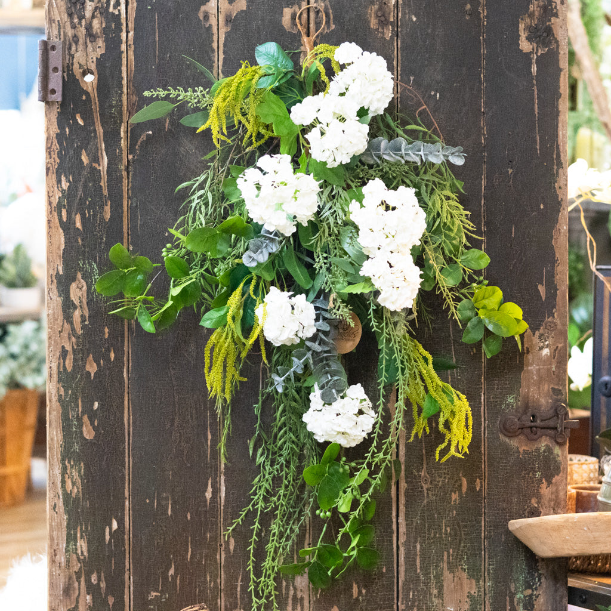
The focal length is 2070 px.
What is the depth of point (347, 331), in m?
2.881
